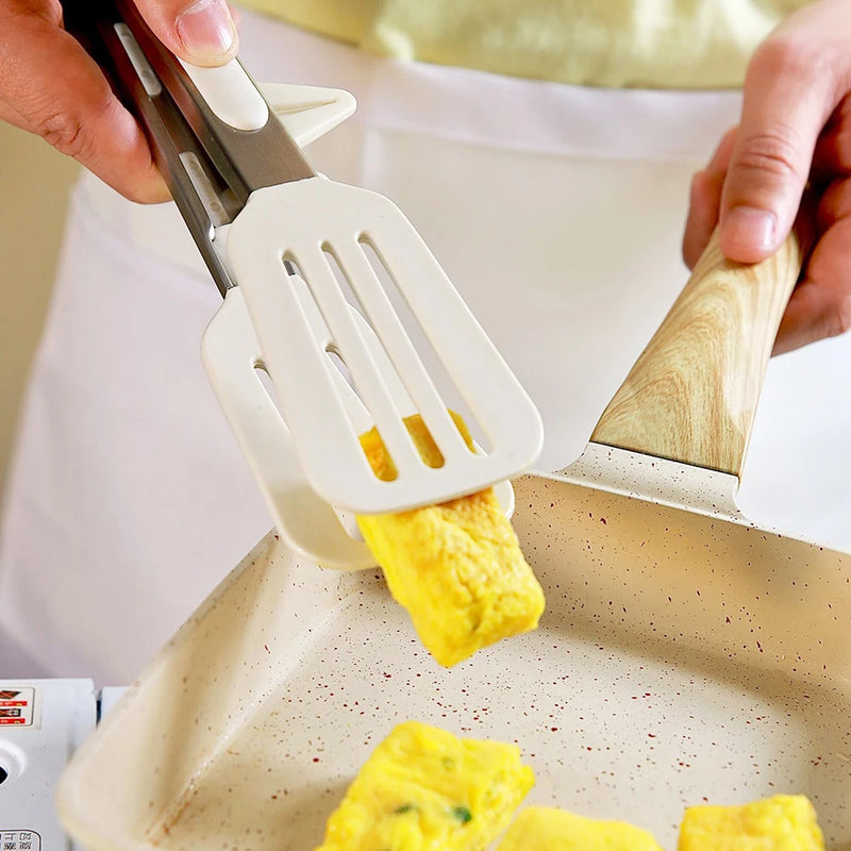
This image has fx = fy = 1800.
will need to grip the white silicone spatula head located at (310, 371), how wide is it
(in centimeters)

5.4 cm

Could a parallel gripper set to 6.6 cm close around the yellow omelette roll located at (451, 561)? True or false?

True

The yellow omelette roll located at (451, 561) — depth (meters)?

0.458 m

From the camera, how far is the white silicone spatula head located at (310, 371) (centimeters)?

45.3 cm

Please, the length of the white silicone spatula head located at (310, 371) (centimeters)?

9.3 cm

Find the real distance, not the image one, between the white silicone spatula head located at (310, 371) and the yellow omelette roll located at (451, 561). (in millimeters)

60 mm

